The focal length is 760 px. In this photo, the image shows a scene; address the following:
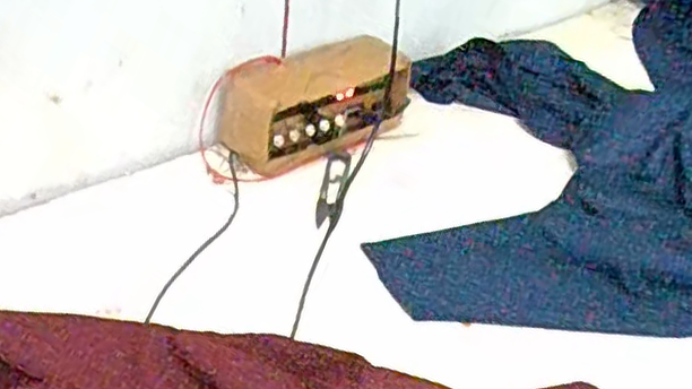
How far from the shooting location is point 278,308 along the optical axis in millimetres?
576

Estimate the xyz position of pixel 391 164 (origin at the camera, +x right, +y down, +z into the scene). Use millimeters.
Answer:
(44, -29, 734)

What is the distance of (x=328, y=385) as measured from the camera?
45.6cm

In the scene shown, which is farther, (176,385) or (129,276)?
(129,276)

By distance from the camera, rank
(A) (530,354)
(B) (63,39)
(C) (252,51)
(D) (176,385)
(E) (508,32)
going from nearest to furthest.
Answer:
(D) (176,385) < (A) (530,354) < (B) (63,39) < (C) (252,51) < (E) (508,32)

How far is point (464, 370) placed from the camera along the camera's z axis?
0.535 m

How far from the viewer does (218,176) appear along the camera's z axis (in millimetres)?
689

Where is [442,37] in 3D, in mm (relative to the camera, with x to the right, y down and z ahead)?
(115, -186, 909)

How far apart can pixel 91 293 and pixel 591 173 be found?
0.462 meters

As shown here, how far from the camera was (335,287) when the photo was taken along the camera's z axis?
1.957ft

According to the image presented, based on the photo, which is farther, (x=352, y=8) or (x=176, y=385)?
(x=352, y=8)

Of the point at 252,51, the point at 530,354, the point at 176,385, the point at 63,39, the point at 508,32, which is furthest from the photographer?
the point at 508,32

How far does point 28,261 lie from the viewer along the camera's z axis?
58.0 cm

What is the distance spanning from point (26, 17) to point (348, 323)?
33.5 cm

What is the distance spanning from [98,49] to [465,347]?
377 millimetres

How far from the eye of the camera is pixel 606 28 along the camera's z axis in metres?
1.039

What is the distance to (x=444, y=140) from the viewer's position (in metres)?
0.783

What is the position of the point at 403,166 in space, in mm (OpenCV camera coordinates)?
(55, -27, 737)

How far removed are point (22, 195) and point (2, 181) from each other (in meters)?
0.022

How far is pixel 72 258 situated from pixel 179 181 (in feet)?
0.421

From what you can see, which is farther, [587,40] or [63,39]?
[587,40]

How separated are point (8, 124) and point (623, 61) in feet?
2.372

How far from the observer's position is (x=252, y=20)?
0.706m
